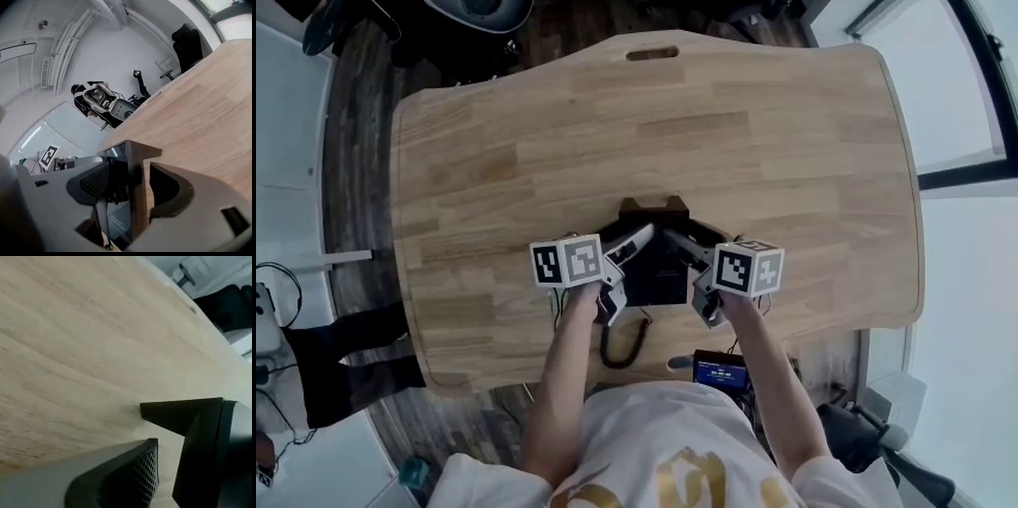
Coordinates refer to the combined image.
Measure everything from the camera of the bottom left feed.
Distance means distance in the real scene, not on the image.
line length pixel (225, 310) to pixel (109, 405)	139 cm
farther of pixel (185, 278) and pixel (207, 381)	pixel (185, 278)
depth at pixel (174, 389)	20 cm
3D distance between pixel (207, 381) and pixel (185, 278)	111 cm
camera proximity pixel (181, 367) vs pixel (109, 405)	pixel (109, 405)
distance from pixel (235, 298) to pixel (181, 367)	136 cm
